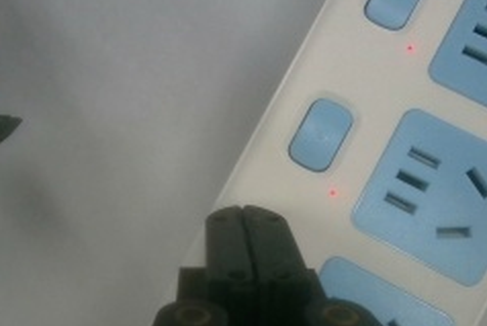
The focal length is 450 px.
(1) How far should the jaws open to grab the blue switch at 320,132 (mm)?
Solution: 11 millimetres.
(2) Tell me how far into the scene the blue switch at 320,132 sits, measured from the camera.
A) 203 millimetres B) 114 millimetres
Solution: B
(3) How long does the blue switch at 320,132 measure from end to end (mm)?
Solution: 18 millimetres.
